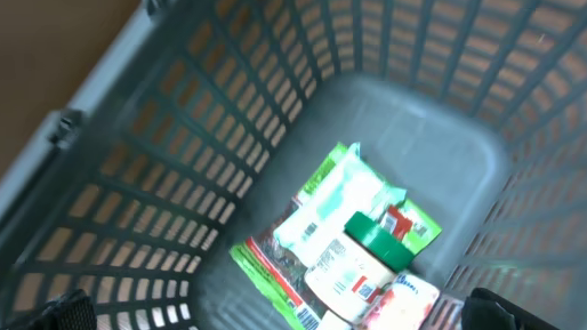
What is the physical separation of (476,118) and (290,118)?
0.202m

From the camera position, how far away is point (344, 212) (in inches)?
15.28

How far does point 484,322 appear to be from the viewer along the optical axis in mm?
86

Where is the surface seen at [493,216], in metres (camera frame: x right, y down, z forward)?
(0.188, 0.048, 0.351)

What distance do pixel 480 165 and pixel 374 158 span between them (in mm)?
110

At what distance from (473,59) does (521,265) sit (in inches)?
7.27

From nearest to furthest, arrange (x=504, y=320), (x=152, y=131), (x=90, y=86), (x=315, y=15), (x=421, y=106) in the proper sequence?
(x=504, y=320) → (x=90, y=86) → (x=152, y=131) → (x=315, y=15) → (x=421, y=106)

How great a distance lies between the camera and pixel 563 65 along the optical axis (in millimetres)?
279

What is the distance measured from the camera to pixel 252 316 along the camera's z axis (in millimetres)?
409

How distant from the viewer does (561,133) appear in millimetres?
296

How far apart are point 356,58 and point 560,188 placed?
247 mm

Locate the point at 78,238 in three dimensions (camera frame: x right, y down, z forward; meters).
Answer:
(-0.160, 0.054, 0.267)

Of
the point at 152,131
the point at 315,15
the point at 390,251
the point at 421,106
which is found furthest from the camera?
the point at 421,106

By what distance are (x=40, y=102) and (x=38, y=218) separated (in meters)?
0.215

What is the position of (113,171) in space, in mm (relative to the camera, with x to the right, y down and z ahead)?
(-133, 5, 268)

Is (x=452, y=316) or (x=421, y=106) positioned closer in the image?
(x=452, y=316)

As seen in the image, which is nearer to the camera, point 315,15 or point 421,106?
point 315,15

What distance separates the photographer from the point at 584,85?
0.883 ft

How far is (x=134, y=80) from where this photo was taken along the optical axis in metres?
0.248

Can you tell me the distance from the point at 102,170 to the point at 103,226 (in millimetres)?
52

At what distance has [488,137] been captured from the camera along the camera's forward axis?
39.7 centimetres

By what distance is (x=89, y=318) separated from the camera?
9.1 cm

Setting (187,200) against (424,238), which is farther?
(424,238)
